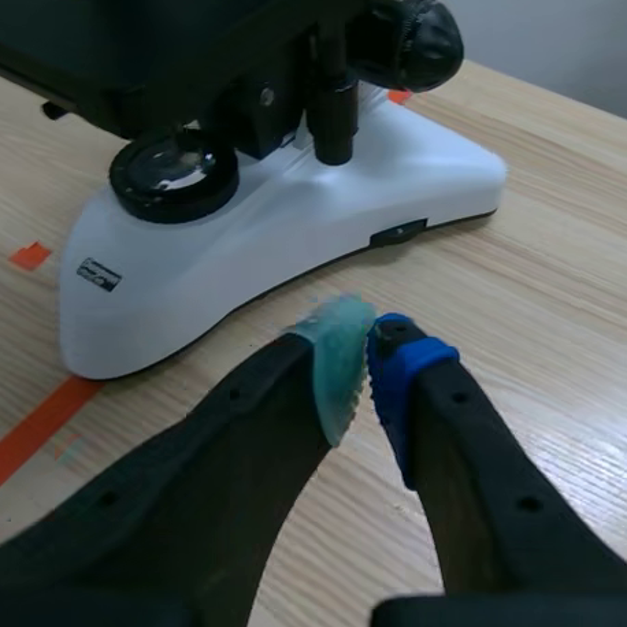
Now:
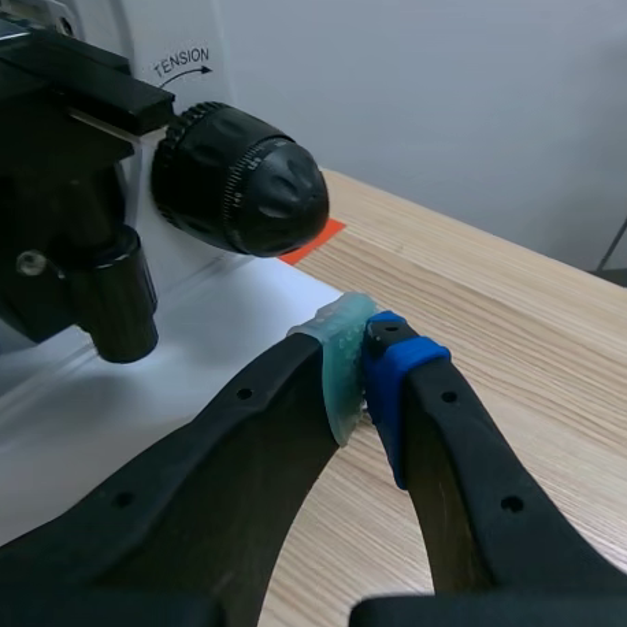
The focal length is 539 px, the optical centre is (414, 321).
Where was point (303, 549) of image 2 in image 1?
[439, 304]
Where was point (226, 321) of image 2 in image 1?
[374, 146]
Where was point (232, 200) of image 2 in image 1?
[404, 46]
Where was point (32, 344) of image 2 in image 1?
[257, 160]
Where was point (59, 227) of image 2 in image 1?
[317, 62]
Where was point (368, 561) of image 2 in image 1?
[484, 311]
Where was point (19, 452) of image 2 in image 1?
[269, 227]
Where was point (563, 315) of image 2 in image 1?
[607, 152]
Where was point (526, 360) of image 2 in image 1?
[580, 185]
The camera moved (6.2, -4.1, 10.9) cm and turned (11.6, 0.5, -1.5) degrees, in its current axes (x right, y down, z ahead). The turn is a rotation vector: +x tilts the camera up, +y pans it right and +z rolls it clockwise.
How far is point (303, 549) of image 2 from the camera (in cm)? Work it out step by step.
Same point in image 1: (439, 304)
Lens distortion: small
Corrected for the turn = (439, 304) rotated by (-11.6, -0.5, 1.5) degrees = (434, 415)
Shift in y = 415 - 549 = -134 px
Pixels from centre = 415 - 321 = 94 px
Depth = (focal length * move down - pixels from centre * move ahead) / shift = (539 * (-4.1) - 94 * 10.9) / (-134) = (-2209.9 - 1024.6) / (-134) = -3234.5 / (-134) = 24.1 cm
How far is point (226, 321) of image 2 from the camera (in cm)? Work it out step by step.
Same point in image 1: (374, 146)
Lens distortion: small
Corrected for the turn = (374, 146) rotated by (-11.6, -0.5, 1.5) degrees = (374, 260)
Shift in x = 374 - 226 = 148 px
Pixels from centre = 374 - 414 = -40 px
Depth = (focal length * move right - pixels from centre * move ahead) / shift = (539 * 6.2 - (-40) * 10.9) / 148 = (3341.8 - (-436)) / 148 = 3777.8 / 148 = 25.5 cm
